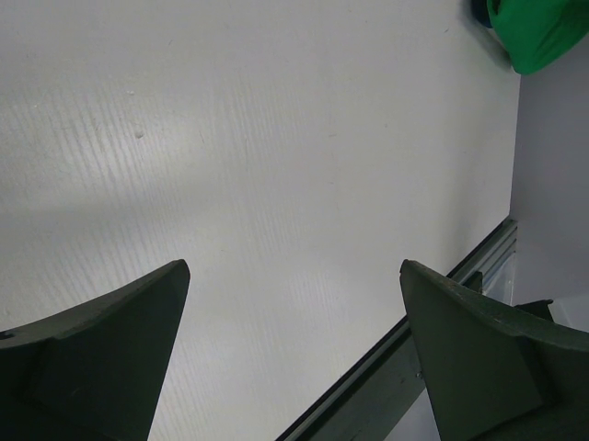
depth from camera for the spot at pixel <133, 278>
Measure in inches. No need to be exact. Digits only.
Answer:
9
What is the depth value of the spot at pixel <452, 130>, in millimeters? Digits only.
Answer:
472
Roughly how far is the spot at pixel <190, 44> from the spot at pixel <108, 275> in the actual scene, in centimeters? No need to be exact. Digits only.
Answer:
15
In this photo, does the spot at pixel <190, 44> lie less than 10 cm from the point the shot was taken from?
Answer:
No.
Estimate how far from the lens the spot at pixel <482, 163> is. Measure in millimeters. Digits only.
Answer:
565
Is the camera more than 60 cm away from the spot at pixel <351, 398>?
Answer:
No.
